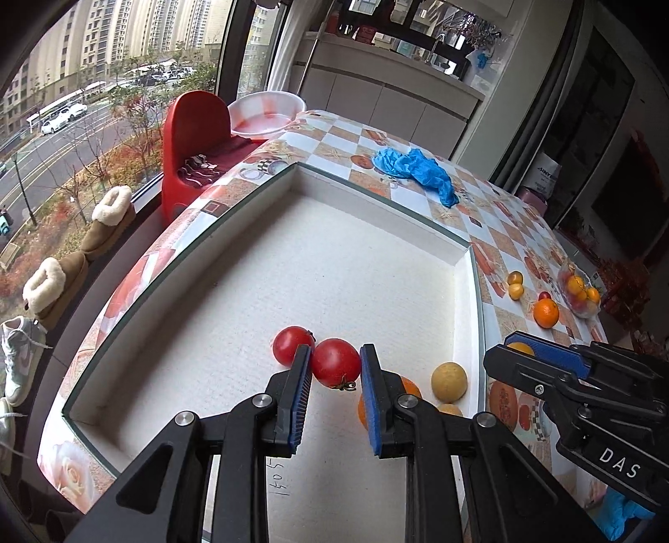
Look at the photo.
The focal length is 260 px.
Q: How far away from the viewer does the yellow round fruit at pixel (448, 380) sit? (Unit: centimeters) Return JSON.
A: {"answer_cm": 15.2}
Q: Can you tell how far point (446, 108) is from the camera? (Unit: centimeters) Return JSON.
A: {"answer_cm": 121.7}
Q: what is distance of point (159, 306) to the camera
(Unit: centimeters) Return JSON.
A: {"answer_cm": 12.9}
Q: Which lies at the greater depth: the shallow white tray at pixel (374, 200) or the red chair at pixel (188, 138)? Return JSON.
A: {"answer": "red chair"}
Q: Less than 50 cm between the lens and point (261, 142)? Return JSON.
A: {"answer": false}
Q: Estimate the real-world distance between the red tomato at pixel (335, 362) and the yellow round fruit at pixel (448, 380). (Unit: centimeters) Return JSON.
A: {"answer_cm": 9.1}
